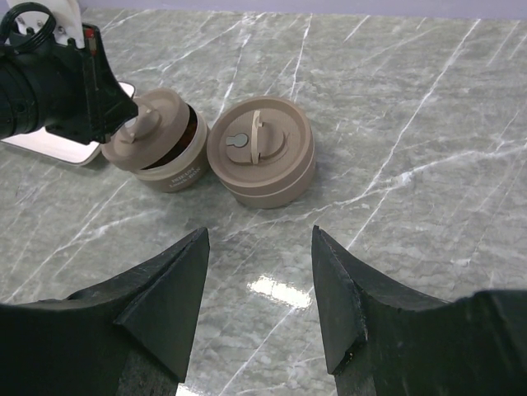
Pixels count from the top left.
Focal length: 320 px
How far does the hand have to reach forward to get level with the lid at (143, 140) in cm?
20.0
Exercise: find the lateral displacement from the fingertips to the lid at (143, 140). In cm, please. Use signs: + is right.
-13.9
